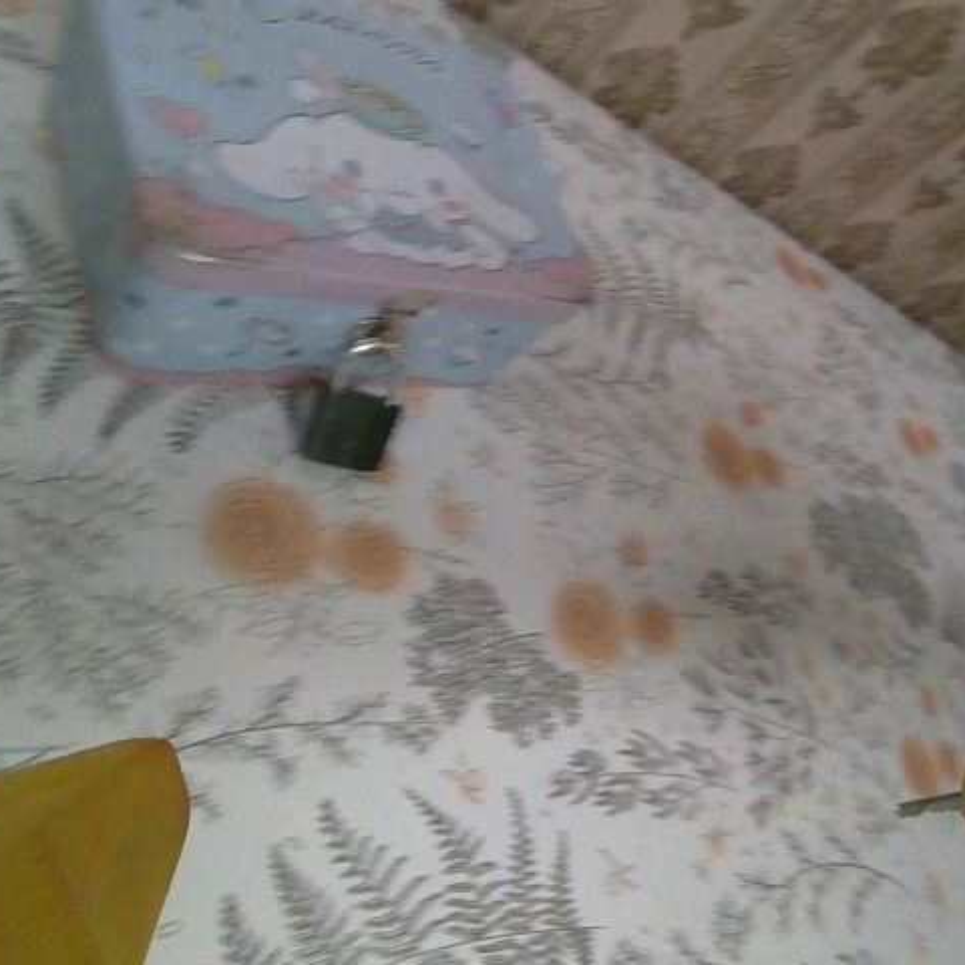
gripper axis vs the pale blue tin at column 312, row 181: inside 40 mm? No.
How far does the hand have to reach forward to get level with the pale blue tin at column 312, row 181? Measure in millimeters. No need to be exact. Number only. 199
